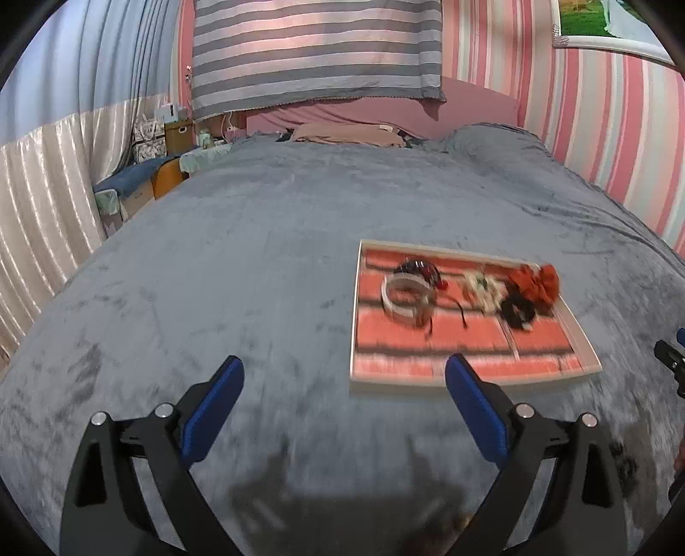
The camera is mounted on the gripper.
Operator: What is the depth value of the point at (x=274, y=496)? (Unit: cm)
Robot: 15
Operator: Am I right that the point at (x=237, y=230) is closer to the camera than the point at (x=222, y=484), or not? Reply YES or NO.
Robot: NO
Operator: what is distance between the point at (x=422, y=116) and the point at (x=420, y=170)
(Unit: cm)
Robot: 91
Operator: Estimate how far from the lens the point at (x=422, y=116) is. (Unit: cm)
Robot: 148
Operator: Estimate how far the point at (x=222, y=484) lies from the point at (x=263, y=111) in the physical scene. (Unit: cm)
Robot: 191
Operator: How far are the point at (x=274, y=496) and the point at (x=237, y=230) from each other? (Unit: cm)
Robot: 45
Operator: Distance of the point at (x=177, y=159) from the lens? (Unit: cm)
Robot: 143
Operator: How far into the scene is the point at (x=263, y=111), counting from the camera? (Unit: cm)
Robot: 147
